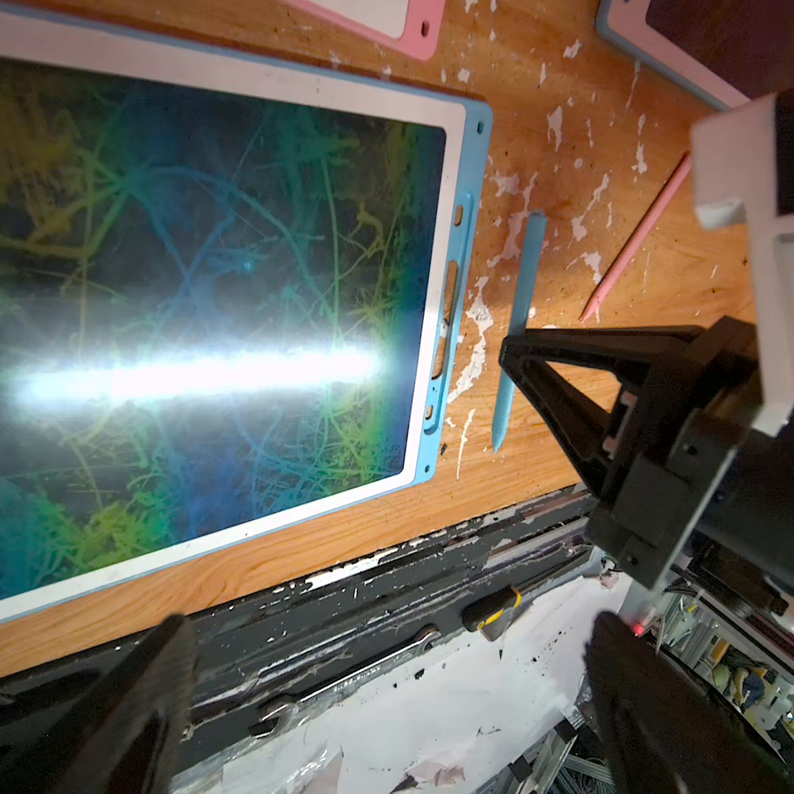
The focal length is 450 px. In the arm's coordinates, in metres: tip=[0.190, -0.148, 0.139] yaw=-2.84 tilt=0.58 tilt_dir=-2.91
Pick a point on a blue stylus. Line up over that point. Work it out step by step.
Blue stylus: pixel (531, 252)
Where the gripper would land: (230, 390)
Gap right in the image ≈ 0.160 m
Gap up in the image ≈ 0.034 m
Image right, in the arm's axes = (cos(yaw), sin(yaw)) = (cos(-2.84), sin(-2.84)) = (-0.955, -0.297)
Image up, in the arm's axes = (-sin(yaw), cos(yaw)) = (0.297, -0.955)
Move = gap right × image right + gap up × image up = 0.160 × (-0.955, -0.297) + 0.034 × (0.297, -0.955) = (-0.143, -0.080) m
Target = tip + move = (0.190, -0.148) + (-0.143, -0.080) = (0.047, -0.228) m
Distance to move = √((-0.143)² + (-0.080)²) = 0.164 m
Lined up before the move (within 0.02 m)? 0.164 ≥ 0.02, so no
